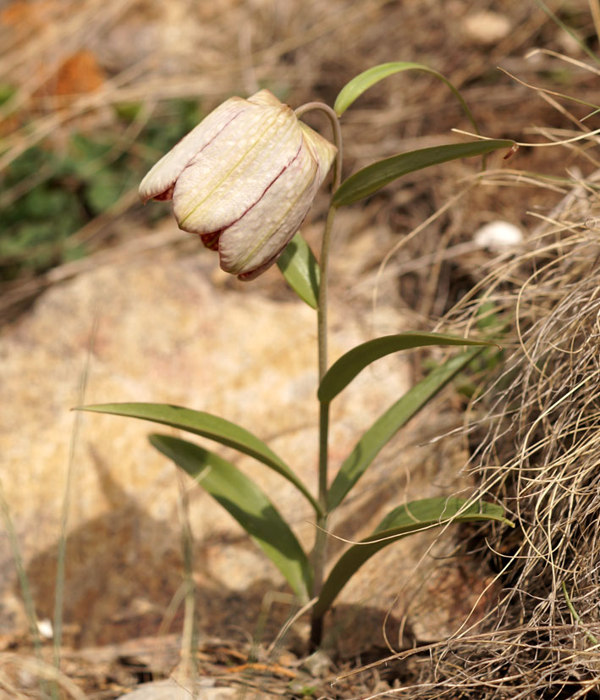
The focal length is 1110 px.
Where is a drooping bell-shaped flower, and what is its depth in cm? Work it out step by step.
Pixel: (243, 179)
Edges: (194, 232), (299, 122)
Span in the image = √((299 − 194)² + (232 − 122)²) = 152 px
Actual span ≈ 3.5 cm
Distance from the camera = focal length × actual span / span in the image = 1110 × 3.5 / 152 = 25.6 cm
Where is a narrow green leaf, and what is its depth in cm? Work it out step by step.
Pixel: (210, 432)
Edges: (81, 406), (320, 506)
Span in the image = √((320 − 81)² + (506 − 406)²) = 259 px
Actual span ≈ 6.8 cm
Distance from the camera = focal length × actual span / span in the image = 1110 × 6.8 / 259 = 29.1 cm
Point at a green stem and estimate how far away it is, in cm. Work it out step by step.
Pixel: (321, 361)
Edges: (316, 644), (329, 107)
Span in the image = √((329 − 316)² + (644 − 107)²) = 537 px
Actual span ≈ 14.5 cm
Distance from the camera = focal length × actual span / span in the image = 1110 × 14.5 / 537 = 30.0 cm
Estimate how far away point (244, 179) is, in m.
0.256
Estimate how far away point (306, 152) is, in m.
0.260
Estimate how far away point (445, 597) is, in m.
0.317
